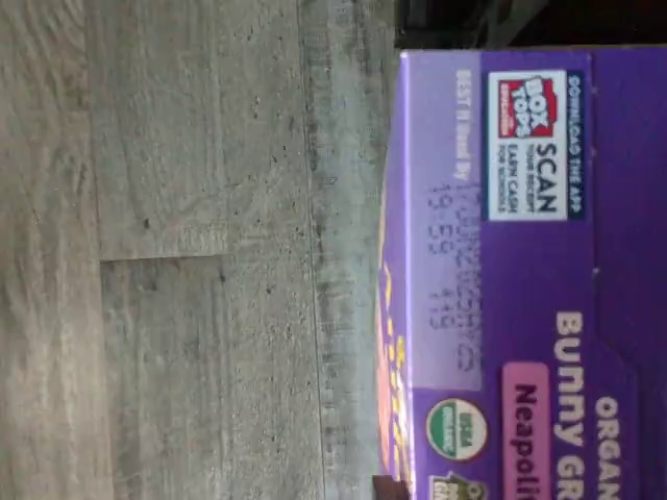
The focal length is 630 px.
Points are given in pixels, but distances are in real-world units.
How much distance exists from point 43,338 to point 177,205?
0.411 ft

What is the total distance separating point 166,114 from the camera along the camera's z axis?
16.70 inches

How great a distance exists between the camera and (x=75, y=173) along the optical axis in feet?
1.384

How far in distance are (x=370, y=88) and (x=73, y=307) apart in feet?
0.820

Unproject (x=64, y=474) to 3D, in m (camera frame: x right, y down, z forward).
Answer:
(-0.187, 0.143, 0.424)

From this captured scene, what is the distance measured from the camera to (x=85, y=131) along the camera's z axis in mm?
422

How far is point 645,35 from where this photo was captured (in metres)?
0.327

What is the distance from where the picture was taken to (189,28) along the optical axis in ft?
1.390

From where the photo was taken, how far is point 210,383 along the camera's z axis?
1.409ft

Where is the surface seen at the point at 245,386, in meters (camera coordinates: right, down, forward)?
(-0.067, 0.086, 0.431)

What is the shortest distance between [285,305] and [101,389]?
0.134 meters

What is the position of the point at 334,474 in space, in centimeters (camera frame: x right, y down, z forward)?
(-0.6, 14.8, 43.7)

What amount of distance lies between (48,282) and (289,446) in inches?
7.71

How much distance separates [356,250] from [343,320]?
0.162 feet

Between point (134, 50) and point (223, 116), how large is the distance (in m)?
0.072

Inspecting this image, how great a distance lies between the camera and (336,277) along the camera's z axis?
434 mm

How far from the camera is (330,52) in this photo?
430 millimetres

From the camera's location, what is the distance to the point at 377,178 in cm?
43.5
